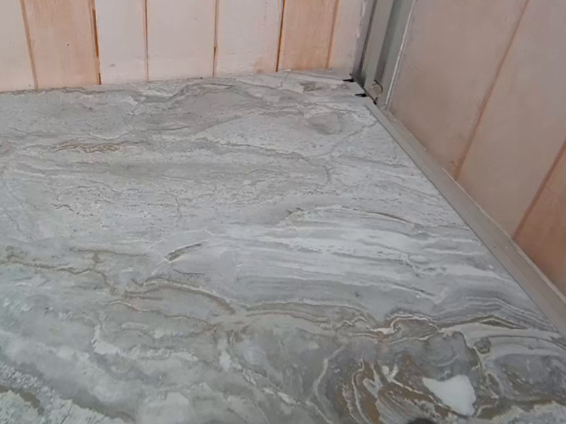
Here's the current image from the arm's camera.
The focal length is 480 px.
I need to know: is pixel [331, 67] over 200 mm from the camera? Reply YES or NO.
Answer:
YES.
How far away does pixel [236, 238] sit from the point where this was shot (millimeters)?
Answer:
299 mm.
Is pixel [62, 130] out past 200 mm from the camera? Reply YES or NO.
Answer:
YES.
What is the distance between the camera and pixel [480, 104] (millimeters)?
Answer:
422 mm.
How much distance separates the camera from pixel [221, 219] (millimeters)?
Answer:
310 mm.
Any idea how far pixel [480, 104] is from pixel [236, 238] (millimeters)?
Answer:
238 mm.
